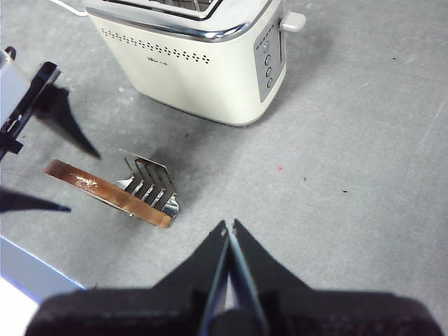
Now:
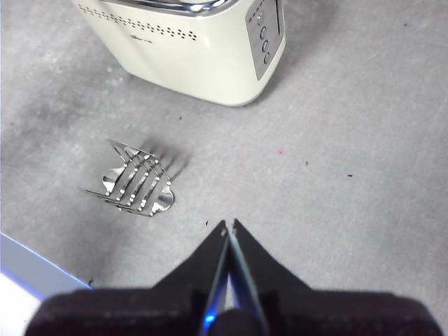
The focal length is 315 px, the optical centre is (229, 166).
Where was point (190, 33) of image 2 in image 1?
[204, 57]
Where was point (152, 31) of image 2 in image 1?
[168, 54]
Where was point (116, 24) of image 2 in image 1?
[135, 47]
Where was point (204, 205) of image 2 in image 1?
[208, 216]
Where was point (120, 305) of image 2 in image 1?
on the gripper
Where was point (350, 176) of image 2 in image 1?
[345, 192]
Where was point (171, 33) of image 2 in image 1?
[186, 56]
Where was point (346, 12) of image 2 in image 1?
[341, 46]
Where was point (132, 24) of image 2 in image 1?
[150, 48]
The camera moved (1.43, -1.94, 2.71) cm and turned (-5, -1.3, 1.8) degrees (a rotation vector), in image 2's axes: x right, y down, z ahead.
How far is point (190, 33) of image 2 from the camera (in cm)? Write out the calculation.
In image 1: (204, 57)
Lens distortion: small
Corrected for the turn = (204, 57) rotated by (5, 1.3, -1.8) degrees = (206, 26)
Parallax in x = 206 - 190 = 16 px
Pixels from centre = 206 - 229 = -23 px
Depth = (focal length · move right - pixels from centre · move ahead) / parallax = (315 · 1.43 - (-23) · 2.71) / 16 = (450.45 - (-62.33)) / 16 = 512.78 / 16 = 32.0 cm
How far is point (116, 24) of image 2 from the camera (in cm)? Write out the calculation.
In image 1: (135, 47)
Lens distortion: small
Corrected for the turn = (135, 47) rotated by (5, 1.3, -1.8) degrees = (135, 18)
Parallax in x = 135 - 116 = 19 px
Pixels from centre = 135 - 229 = -94 px
Depth = (focal length · move right - pixels from centre · move ahead) / parallax = (315 · 1.43 - (-94) · 2.71) / 19 = (450.45 - (-254.74)) / 19 = 705.19 / 19 = 37.1 cm
